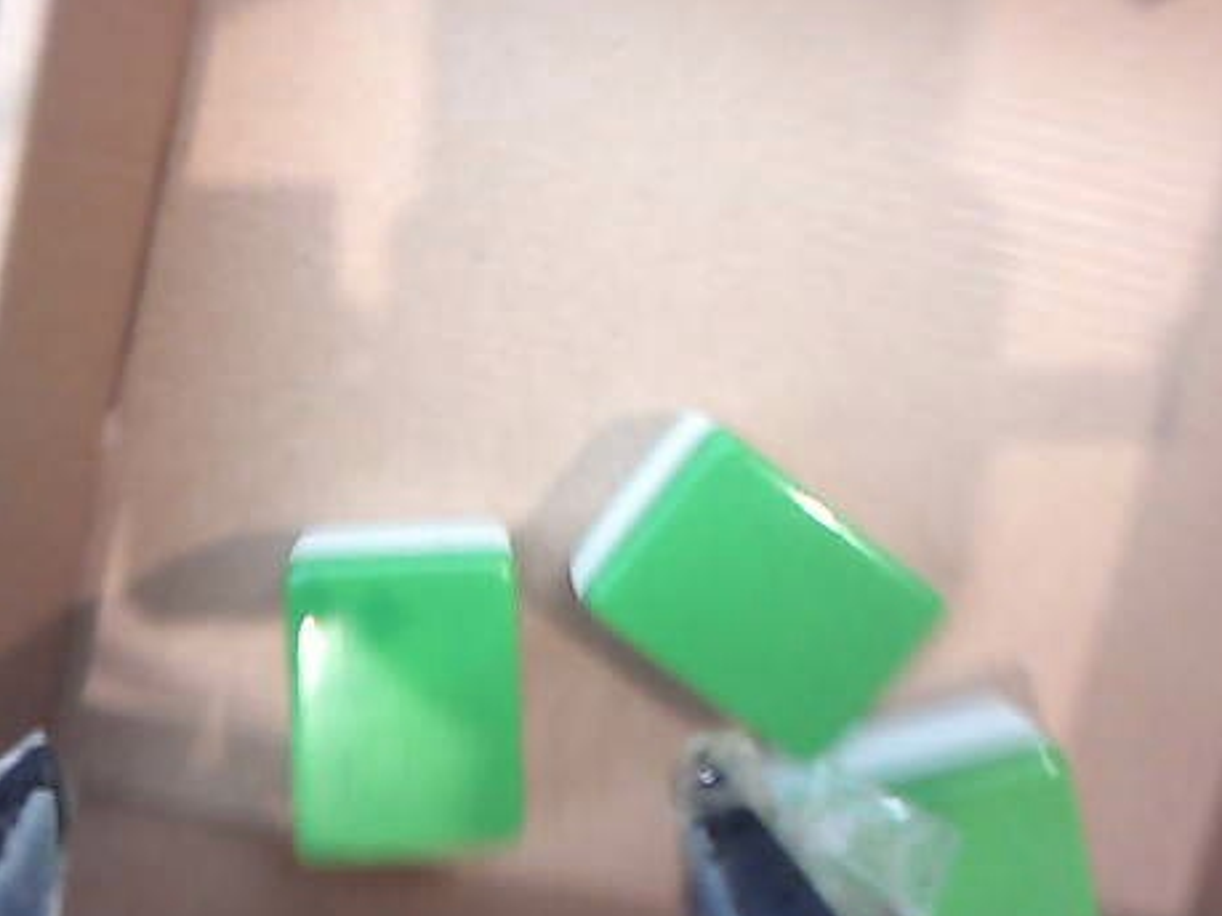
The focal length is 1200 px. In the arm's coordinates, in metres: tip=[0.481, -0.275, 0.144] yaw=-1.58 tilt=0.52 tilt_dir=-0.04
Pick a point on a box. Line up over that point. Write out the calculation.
Box: pixel (491, 83)
Spot straight below the gripper: (407, 596)
Offset right in the picture: about 0.009 m
Offset up in the picture: about 0.074 m
Picture right, in the arm's axes = (cos(yaw), sin(yaw)) = (cos(-1.58), sin(-1.58)) = (-0.009, -1.000)
Picture up, in the arm's axes = (-sin(yaw), cos(yaw)) = (1.000, -0.009)
Move = offset right * picture right + offset up * picture up = 0.009 * (-0.009, -1.000) + 0.074 * (1.000, -0.009) = (0.074, -0.010) m
Target = tip + move = (0.481, -0.275) + (0.074, -0.010) = (0.555, -0.285) m
Distance to move = sqrt(0.074^2 + (-0.010)^2) = 0.075 m
Lined up to begin with (within 0.02 m)? 0.075 >= 0.02, so no
